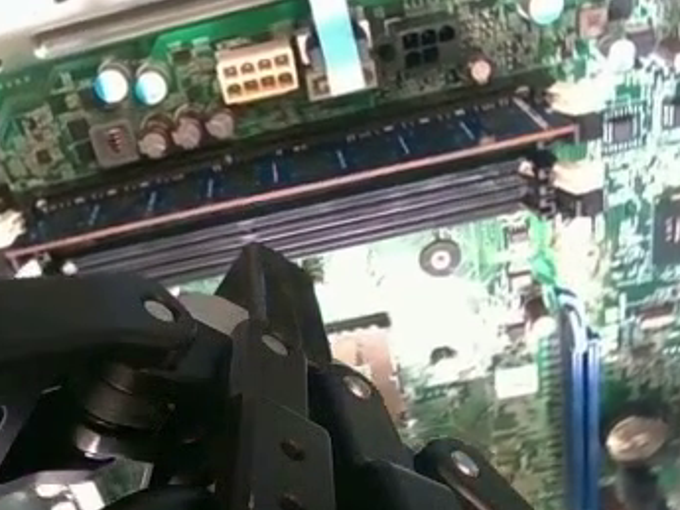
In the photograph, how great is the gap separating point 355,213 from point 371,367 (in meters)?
0.056

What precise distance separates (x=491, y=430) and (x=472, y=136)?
0.390 feet

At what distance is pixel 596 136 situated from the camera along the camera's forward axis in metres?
0.202

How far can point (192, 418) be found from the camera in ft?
0.350

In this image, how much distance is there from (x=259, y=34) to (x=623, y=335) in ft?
0.483

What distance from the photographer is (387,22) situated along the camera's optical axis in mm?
200

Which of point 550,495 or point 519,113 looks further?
point 550,495

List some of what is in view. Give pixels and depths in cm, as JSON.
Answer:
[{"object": "ram", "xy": [401, 148], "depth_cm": 18.9}, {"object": "green motherboard", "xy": [657, 136], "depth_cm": 22.5}]

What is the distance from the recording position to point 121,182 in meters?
0.202

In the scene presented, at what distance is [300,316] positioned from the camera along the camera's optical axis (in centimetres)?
13.9

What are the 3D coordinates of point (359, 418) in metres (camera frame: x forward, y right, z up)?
(0.114, 0.003, -0.024)

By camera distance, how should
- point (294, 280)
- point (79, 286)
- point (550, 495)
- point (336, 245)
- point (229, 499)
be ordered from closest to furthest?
point (229, 499) → point (79, 286) → point (294, 280) → point (336, 245) → point (550, 495)

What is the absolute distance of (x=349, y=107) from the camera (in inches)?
8.16

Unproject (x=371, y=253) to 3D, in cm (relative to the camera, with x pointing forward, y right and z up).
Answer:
(23.1, 0.9, 0.0)

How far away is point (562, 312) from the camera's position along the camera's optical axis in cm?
24.0

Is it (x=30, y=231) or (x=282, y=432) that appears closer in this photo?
(x=282, y=432)

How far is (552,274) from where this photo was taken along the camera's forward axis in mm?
242

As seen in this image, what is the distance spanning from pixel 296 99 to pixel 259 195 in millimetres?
34
